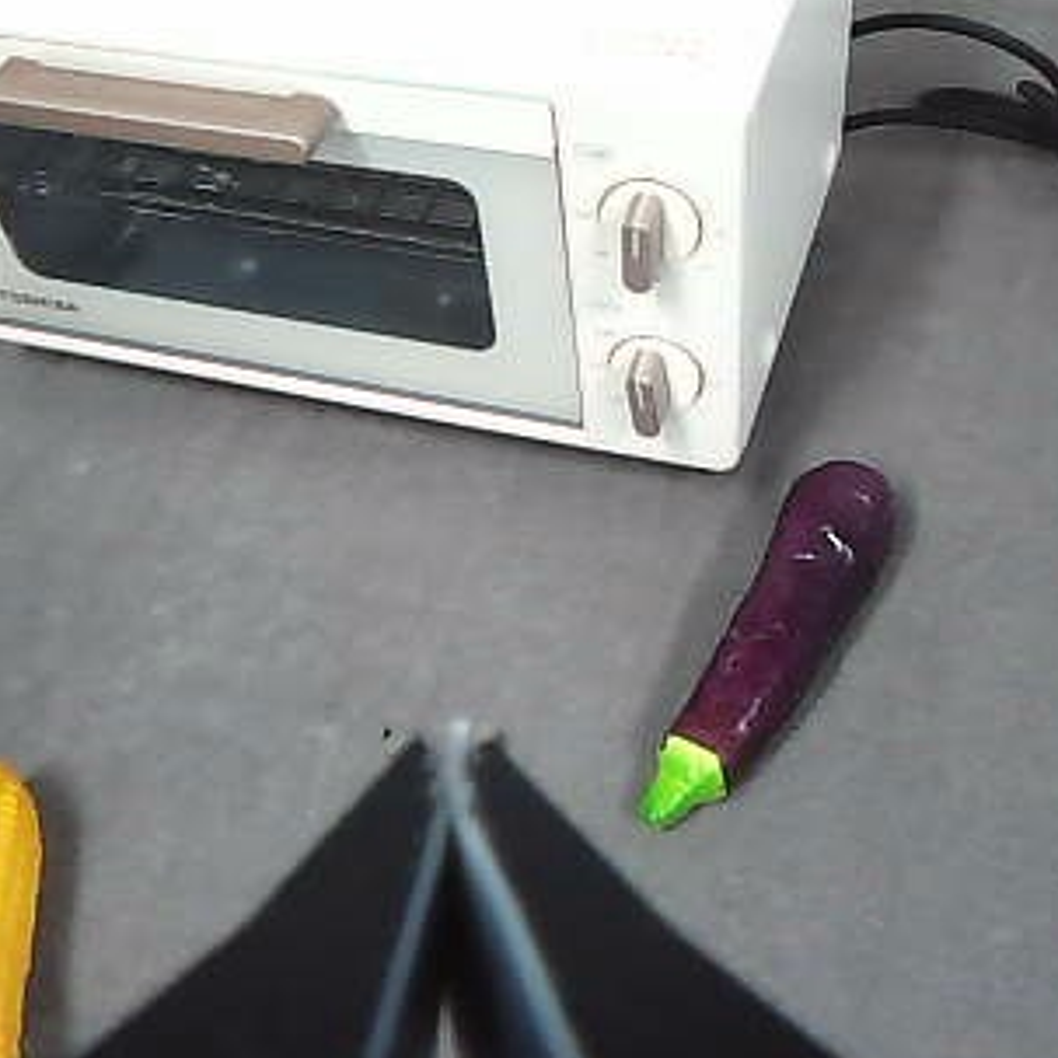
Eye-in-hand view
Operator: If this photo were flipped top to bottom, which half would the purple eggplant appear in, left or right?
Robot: right
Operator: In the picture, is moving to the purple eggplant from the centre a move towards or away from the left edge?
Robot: away from
